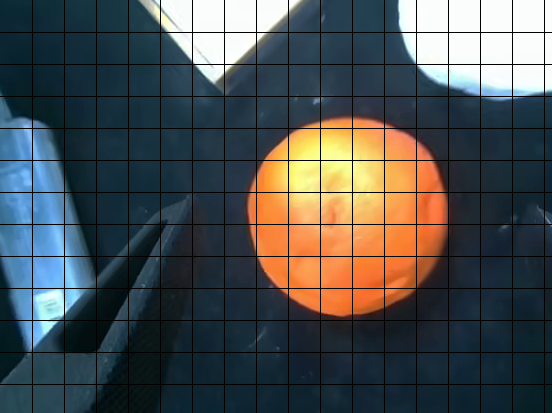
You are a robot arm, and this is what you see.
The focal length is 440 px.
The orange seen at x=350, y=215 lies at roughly 13.3 cm from the camera.
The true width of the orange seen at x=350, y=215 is 6.7 cm.
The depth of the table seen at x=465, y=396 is 19.7 cm.
